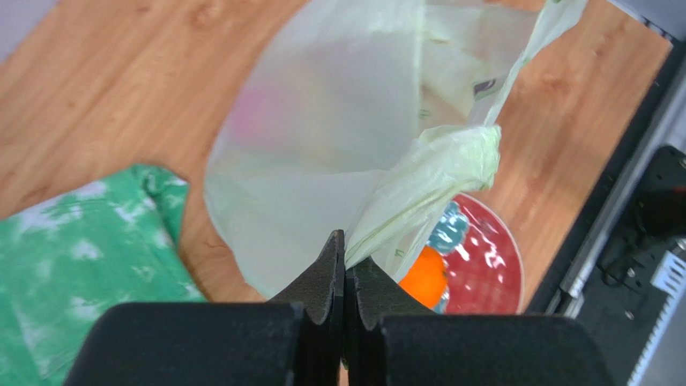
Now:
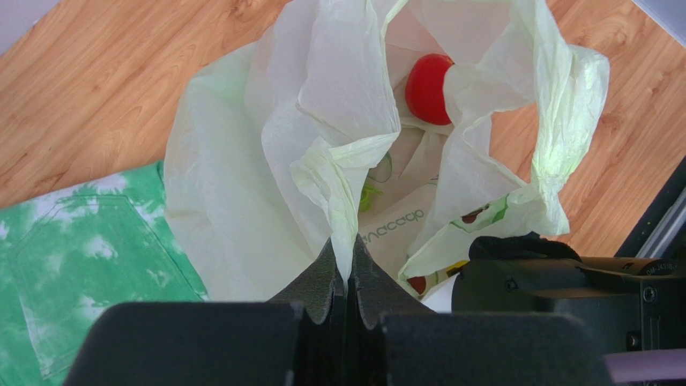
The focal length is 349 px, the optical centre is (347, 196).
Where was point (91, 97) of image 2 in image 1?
[68, 114]
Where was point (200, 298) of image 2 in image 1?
[185, 289]
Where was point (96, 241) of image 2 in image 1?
[82, 244]
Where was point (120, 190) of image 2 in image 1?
[100, 194]
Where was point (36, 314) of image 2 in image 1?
[30, 319]
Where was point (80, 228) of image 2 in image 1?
[65, 233]
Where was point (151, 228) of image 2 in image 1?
[133, 227]
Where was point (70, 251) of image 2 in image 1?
[58, 256]
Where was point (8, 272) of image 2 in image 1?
[1, 282]
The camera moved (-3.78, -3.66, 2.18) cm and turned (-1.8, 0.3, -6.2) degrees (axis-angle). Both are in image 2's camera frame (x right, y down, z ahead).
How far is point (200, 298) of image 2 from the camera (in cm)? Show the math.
Same point in image 1: (185, 289)
Lens distortion: small
Corrected for the turn = (185, 289) rotated by (1.8, -0.3, 6.2) degrees = (175, 260)
Parallax in y = 260 − 298 = -38 px
Pixels from centre = 260 − 196 = 64 px
Depth = (focal length × move down − pixels from centre × move ahead) ÷ parallax = (349 × (-3.66) − 64 × 2.18) ÷ (-38) = (-1277.34 − 139.52) ÷ (-38) = -1416.86 ÷ (-38) = 37.3 cm
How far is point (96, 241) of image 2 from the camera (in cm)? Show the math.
Same point in image 1: (82, 244)
Lens distortion: small
Corrected for the turn = (82, 244) rotated by (1.8, -0.3, 6.2) degrees = (77, 204)
Parallax in y = 204 − 241 = -37 px
Pixels from centre = 204 − 196 = 8 px
Depth = (focal length × move down − pixels from centre × move ahead) ÷ parallax = (349 × (-3.66) − 8 × 2.18) ÷ (-37) = (-1277.34 − 17.44) ÷ (-37) = -1294.78 ÷ (-37) = 35.0 cm
